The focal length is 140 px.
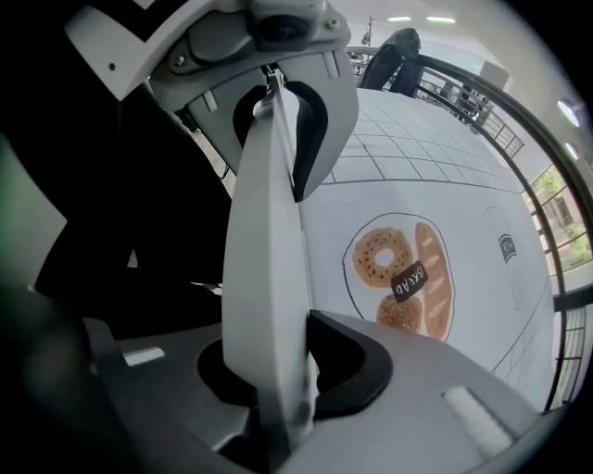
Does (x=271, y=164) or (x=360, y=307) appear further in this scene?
(x=360, y=307)

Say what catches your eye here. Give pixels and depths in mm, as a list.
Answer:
- panel (270,279): 48 mm

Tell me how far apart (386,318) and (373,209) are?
0.362 ft

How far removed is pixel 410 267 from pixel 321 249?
0.092 metres

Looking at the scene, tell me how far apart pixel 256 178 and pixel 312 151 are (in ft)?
0.147

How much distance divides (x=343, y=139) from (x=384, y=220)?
9.8 centimetres

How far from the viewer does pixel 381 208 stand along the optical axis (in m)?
0.142

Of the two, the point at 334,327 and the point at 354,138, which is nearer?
the point at 334,327

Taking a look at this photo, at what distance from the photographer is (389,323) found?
9.8 cm

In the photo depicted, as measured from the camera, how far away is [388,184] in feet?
0.503

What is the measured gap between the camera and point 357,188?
0.155 m

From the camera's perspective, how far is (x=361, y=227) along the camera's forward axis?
0.446ft

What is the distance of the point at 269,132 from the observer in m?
0.087

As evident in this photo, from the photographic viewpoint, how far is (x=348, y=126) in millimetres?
71

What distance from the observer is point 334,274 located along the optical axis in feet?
0.399

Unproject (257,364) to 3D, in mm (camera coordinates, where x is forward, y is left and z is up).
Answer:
(38, 14, -43)

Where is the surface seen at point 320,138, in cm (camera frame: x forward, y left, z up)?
(7.7, -1.5, 6.5)

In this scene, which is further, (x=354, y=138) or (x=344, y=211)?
(x=354, y=138)
